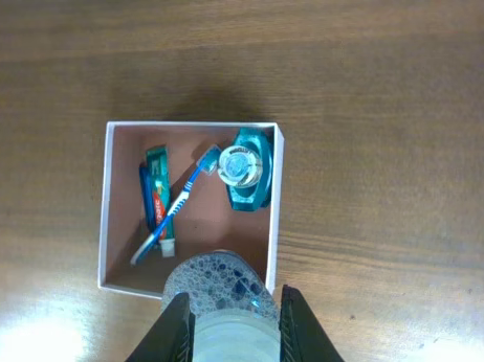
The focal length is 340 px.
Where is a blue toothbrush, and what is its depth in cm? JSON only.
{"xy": [207, 162], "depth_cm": 43.1}
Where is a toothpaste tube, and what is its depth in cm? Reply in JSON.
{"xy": [156, 153], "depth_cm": 46.0}
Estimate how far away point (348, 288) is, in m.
0.40
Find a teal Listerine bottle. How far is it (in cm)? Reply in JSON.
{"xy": [245, 160], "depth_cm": 26.0}
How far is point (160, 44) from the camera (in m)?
0.47
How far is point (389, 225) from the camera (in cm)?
39.2
